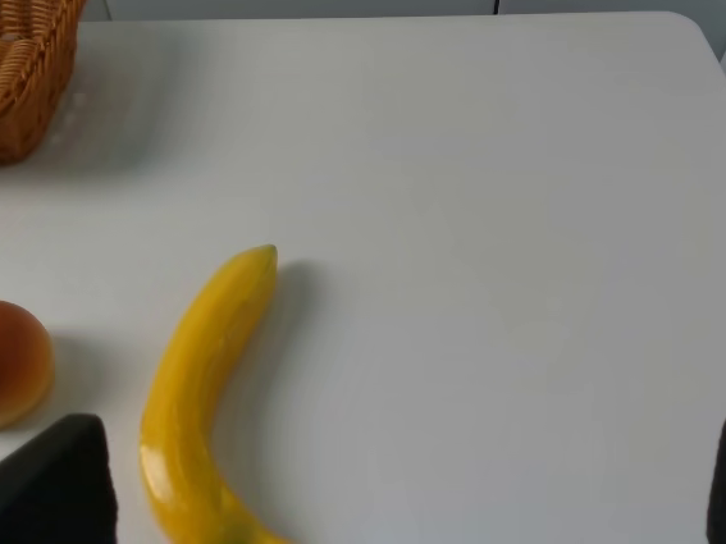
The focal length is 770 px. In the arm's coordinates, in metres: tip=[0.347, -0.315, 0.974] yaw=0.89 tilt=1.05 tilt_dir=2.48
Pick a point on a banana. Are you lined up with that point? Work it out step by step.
Banana: at (196, 508)
Where the gripper would land if it went straight down: below the picture
Offset right in the picture ≈ -0.091 m
Offset up in the picture ≈ 0.068 m
Picture right, in the arm's axes = (cos(yaw), sin(yaw)) = (cos(0.89), sin(0.89)) = (0.629, 0.777)
Picture up, in the arm's axes = (-sin(yaw), cos(yaw)) = (-0.777, 0.629)
Move = offset right × picture right + offset up × picture up = -0.091 × (0.629, 0.777) + 0.068 × (-0.777, 0.629) = (-0.110, -0.028) m
New position = tip + move = (0.347, -0.315) + (-0.110, -0.028) = (0.237, -0.343) m
Length of the move = √((-0.110)² + (-0.028)²) = 0.114 m
Lined up (within 0.02 m)? 0.114 ≥ 0.02, so no
